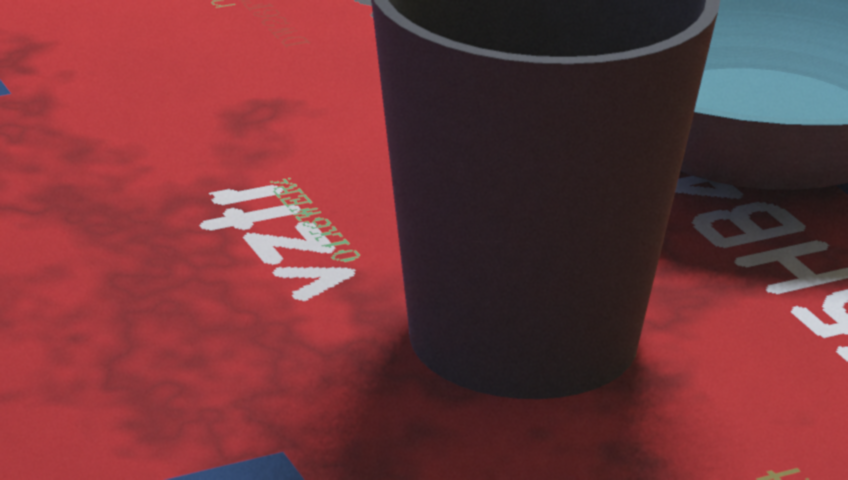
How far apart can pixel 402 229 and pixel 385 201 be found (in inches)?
3.25

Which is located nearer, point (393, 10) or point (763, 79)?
point (393, 10)

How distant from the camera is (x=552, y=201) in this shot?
1.838ft

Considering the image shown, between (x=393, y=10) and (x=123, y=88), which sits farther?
(x=123, y=88)

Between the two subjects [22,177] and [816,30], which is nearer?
[22,177]

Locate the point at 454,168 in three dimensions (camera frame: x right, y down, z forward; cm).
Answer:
(0.7, -1.5, 56.2)

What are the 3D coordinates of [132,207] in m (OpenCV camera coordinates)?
(-0.074, -0.008, 0.665)

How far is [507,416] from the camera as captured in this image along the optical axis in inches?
23.08

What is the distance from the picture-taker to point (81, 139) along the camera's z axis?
0.70 metres

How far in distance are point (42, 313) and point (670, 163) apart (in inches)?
6.07

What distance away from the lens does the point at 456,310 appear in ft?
1.92

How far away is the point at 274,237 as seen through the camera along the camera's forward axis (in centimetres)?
65.4

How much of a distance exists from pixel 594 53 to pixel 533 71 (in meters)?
0.07

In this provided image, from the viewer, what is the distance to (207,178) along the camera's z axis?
0.68 metres

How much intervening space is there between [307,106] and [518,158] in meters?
0.17

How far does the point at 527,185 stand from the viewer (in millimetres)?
558

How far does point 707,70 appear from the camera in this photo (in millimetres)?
738

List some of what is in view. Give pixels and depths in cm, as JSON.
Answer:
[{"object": "cup", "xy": [535, 178], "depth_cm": 55.7}]
